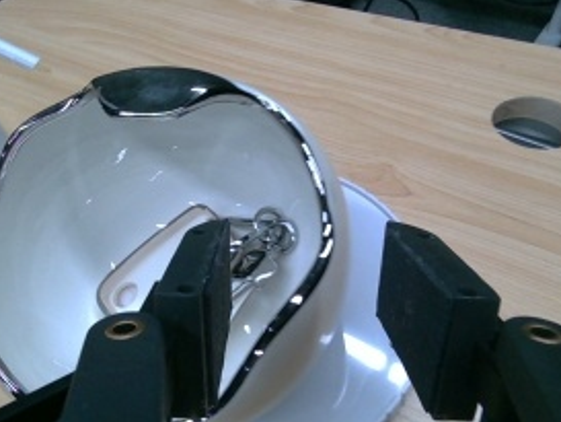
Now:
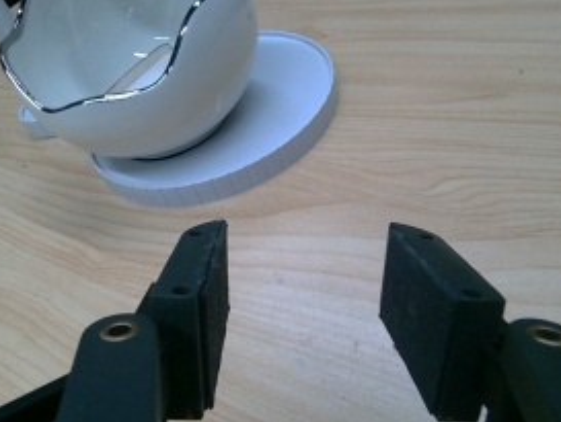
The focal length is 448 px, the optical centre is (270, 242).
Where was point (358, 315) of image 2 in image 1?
out of view
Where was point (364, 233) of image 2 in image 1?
out of view
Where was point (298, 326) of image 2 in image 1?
out of view
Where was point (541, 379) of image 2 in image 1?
on the gripper
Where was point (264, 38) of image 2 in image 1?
hidden
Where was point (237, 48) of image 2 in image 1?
[321, 336]
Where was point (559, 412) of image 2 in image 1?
on the gripper
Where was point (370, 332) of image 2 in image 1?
out of view
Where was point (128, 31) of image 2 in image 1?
[153, 180]
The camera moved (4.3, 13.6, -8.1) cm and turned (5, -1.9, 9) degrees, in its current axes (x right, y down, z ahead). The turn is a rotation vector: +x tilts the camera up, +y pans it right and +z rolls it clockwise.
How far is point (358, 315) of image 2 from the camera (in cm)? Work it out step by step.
In image 1: out of view, so can't triangulate
Depth ~ 18.4 cm
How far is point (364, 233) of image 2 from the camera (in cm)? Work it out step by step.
In image 1: out of view, so can't triangulate
Depth ~ 20.9 cm
